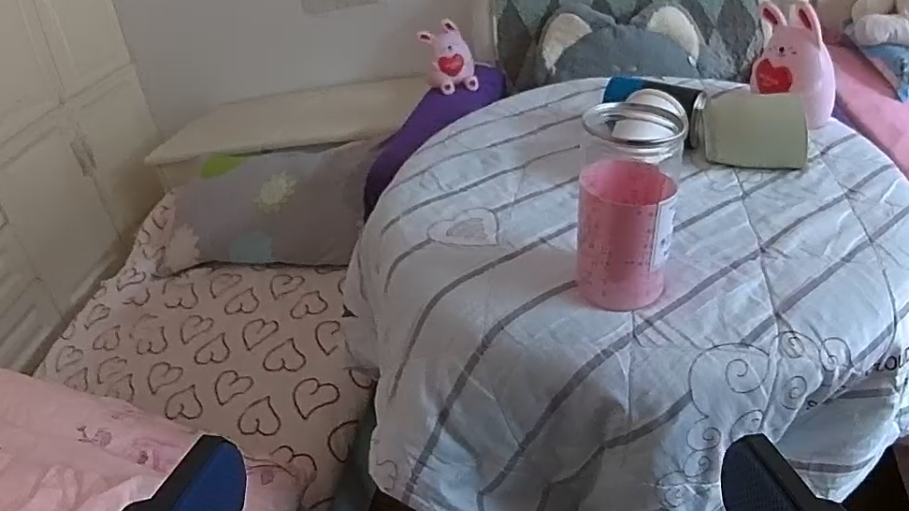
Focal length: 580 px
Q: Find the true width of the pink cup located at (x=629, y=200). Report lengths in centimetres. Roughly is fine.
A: 6 centimetres.
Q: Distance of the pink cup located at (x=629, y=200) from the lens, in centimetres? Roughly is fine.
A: 35 centimetres.
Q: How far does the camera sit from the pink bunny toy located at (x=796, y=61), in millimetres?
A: 553 millimetres.
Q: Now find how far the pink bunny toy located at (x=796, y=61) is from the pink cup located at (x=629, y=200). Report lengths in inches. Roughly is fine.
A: 15 inches.
